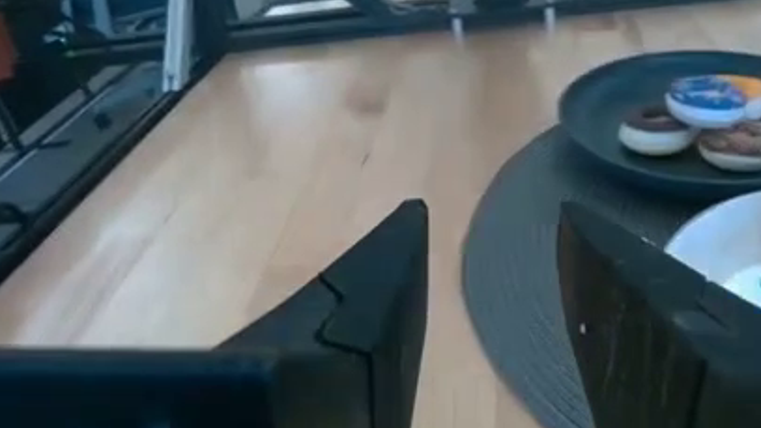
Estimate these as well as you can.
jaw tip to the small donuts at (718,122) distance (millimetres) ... 317
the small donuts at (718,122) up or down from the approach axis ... down
